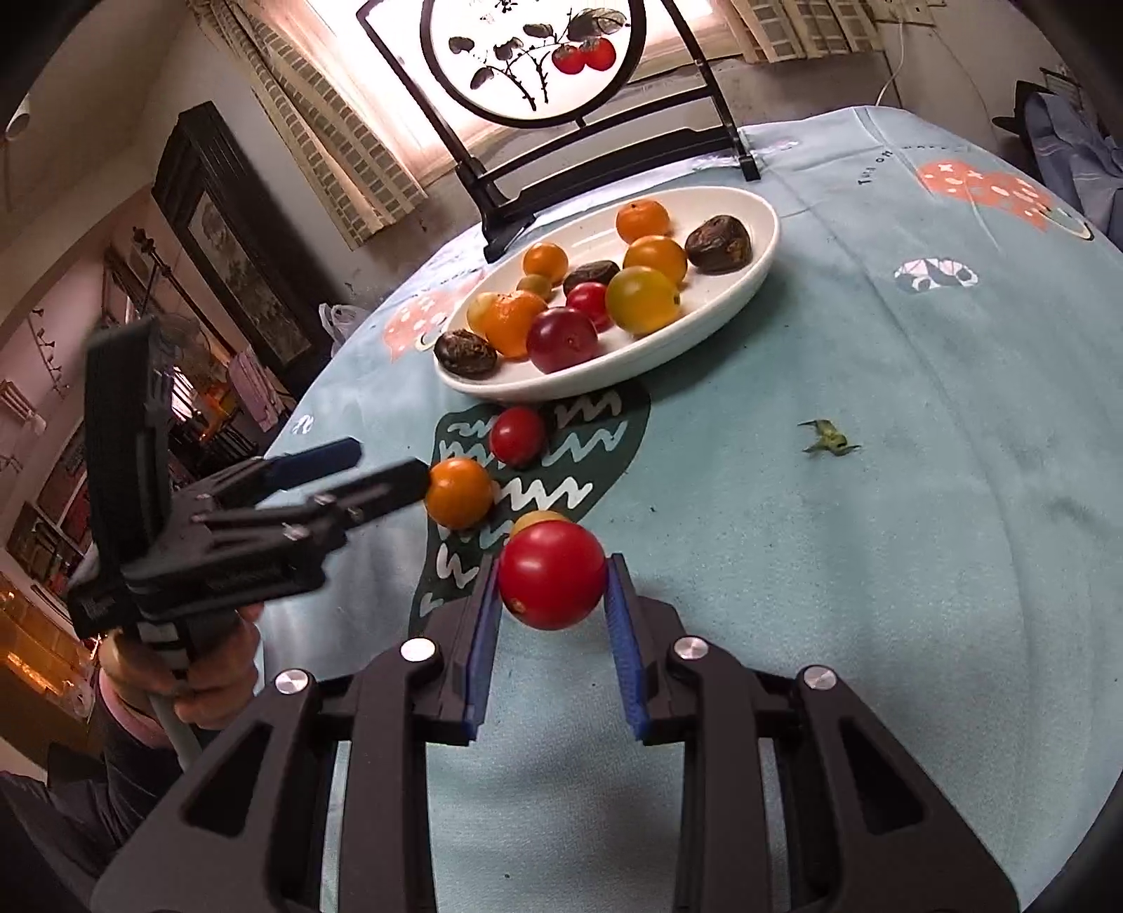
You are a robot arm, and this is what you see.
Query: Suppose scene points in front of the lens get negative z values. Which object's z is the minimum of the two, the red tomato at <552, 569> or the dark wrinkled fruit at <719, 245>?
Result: The dark wrinkled fruit.
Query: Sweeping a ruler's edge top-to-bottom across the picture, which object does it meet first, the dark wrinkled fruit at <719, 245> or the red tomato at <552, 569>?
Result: The dark wrinkled fruit.
